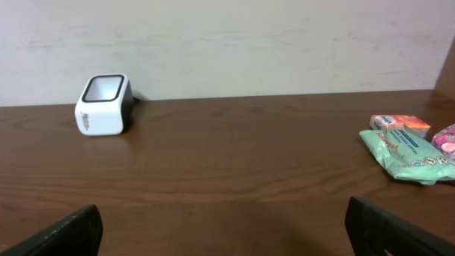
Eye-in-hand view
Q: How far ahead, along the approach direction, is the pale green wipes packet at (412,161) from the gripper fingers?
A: ~20.7 cm
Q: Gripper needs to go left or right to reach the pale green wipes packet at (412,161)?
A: Right
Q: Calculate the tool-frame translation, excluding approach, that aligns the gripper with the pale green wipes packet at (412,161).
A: 25.7 cm right / 9.4 cm down
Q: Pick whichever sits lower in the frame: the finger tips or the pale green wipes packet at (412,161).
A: The finger tips
